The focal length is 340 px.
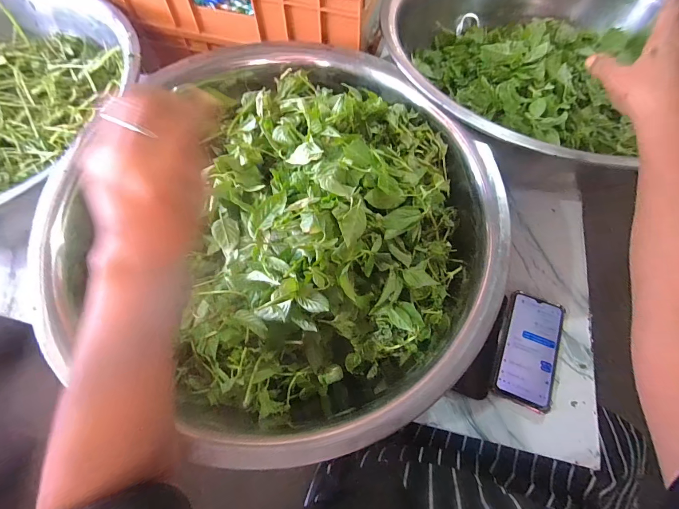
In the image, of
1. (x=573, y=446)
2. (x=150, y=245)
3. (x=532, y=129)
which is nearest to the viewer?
(x=150, y=245)

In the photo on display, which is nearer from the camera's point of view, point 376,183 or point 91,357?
point 91,357

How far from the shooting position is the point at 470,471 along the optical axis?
0.46 meters

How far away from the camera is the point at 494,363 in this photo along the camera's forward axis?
1.621 ft

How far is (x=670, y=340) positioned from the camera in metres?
0.27

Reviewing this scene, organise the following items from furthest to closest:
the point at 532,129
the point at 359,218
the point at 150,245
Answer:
the point at 532,129
the point at 359,218
the point at 150,245

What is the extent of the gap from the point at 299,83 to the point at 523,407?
56.6 centimetres

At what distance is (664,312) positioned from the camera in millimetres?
270

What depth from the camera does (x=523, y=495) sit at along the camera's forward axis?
1.468 feet

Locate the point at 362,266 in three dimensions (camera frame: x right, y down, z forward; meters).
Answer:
(0.025, 0.013, 0.370)

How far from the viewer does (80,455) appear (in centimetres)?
24.7

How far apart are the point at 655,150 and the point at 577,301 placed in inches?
12.18

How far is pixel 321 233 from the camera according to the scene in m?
0.35

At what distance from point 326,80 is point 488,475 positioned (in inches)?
25.84

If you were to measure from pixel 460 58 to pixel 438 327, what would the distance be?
1.801 feet

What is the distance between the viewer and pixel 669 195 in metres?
0.28

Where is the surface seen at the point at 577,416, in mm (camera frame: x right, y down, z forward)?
(335, 228, 468)

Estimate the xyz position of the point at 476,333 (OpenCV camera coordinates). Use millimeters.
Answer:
(151, 87, 368)

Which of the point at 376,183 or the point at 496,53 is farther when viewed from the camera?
the point at 496,53

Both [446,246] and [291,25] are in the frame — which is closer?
[446,246]

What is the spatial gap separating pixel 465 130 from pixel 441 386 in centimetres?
34.3

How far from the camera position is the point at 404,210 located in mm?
396

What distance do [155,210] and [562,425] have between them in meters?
0.56
